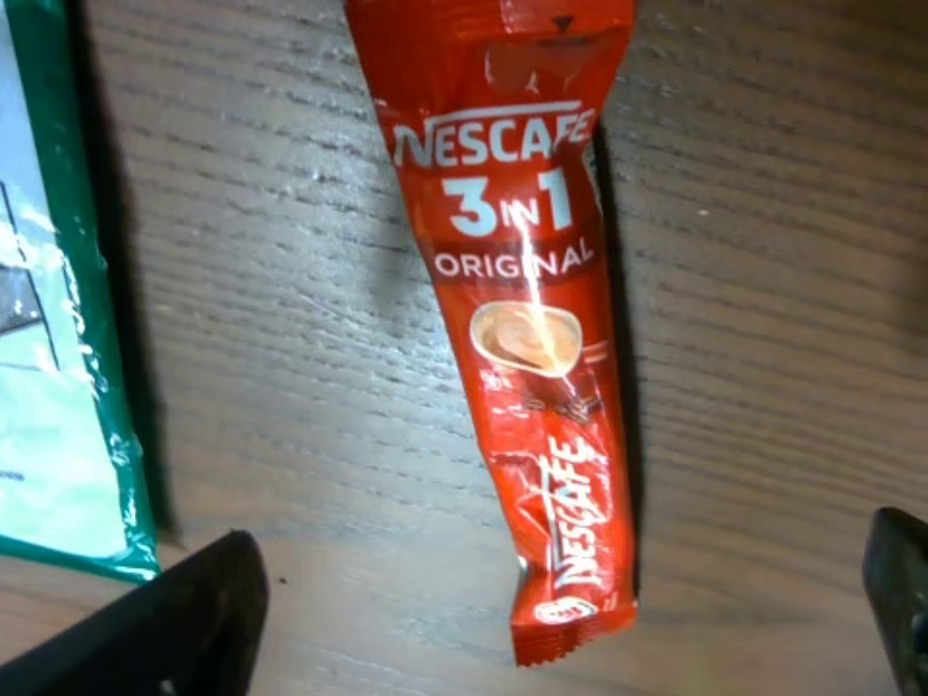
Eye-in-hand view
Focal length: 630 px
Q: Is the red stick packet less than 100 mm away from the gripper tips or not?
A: Yes
